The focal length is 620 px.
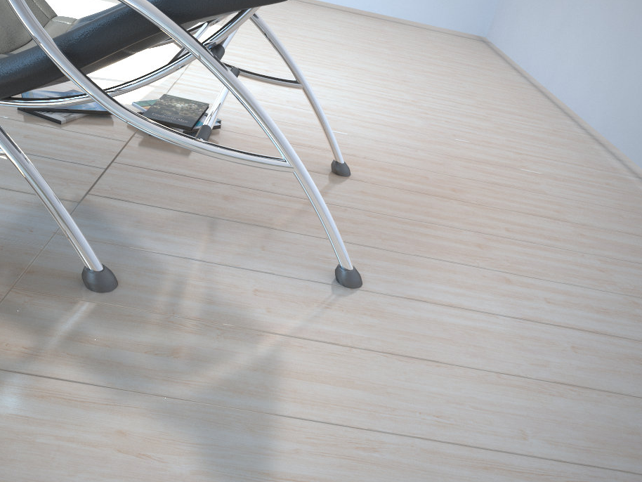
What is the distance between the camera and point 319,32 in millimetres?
4718

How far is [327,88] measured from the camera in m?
3.37

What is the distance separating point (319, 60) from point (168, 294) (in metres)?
2.79

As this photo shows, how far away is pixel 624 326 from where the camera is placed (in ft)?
5.85

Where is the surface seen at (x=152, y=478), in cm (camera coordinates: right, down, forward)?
(-27, 39, 101)

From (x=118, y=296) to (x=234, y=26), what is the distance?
0.67 metres

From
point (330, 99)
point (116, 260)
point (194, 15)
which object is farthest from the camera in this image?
point (330, 99)

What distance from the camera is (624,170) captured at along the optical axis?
3177 millimetres

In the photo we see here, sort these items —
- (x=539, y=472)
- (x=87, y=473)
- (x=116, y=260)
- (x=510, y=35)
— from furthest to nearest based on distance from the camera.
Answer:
(x=510, y=35) > (x=116, y=260) > (x=539, y=472) > (x=87, y=473)

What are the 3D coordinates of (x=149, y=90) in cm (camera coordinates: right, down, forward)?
(-75, -66, 272)

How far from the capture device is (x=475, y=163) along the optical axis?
278 centimetres

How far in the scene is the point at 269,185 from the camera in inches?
83.2

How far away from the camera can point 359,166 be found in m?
2.45

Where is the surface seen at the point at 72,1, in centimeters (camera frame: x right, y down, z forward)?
(-157, -152, 392)

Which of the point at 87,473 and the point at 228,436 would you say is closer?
the point at 87,473

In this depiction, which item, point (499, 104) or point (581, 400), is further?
point (499, 104)

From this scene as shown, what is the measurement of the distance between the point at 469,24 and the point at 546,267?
4598 millimetres

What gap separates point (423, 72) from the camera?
4.24m

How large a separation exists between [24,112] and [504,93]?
3063 mm

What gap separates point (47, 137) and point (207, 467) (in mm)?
1448

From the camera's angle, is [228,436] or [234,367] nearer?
[228,436]

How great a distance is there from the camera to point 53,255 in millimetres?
1492

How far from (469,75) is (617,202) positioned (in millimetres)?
2037
